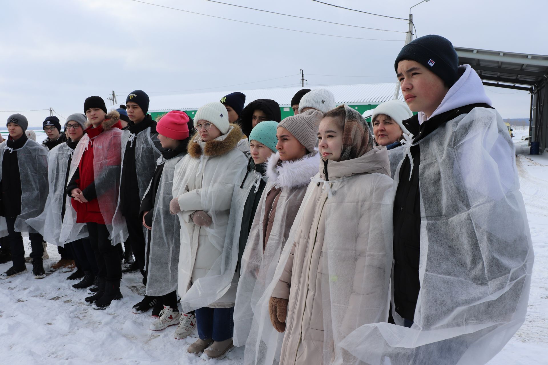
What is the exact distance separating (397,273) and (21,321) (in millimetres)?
3671

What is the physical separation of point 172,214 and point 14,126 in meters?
3.15

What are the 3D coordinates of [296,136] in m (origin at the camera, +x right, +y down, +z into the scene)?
(0.14, -0.29, 2.17)

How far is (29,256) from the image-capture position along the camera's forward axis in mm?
5184

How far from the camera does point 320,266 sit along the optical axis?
1657 millimetres

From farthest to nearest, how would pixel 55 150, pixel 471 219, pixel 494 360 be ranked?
1. pixel 55 150
2. pixel 494 360
3. pixel 471 219

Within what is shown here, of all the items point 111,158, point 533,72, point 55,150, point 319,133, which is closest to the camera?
point 319,133

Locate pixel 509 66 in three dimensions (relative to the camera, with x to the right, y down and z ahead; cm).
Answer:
(954, -471, 1423)

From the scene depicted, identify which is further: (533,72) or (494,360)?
(533,72)

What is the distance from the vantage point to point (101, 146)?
389 cm

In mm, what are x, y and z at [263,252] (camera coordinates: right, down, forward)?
(-73, 464, 2320)

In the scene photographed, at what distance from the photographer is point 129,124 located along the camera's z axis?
3852 millimetres

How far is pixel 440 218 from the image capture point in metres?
1.26

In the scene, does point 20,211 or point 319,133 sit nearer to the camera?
point 319,133

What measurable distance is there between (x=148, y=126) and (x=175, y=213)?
54.5 inches

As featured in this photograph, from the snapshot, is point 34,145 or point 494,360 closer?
point 494,360

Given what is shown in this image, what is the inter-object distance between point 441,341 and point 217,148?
2.08m

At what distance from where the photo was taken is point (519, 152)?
17.5 meters

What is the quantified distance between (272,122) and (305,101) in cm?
87

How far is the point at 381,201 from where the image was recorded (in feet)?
5.05

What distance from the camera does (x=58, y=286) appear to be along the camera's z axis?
14.3ft

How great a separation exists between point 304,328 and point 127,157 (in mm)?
2868

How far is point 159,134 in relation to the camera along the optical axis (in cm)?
337
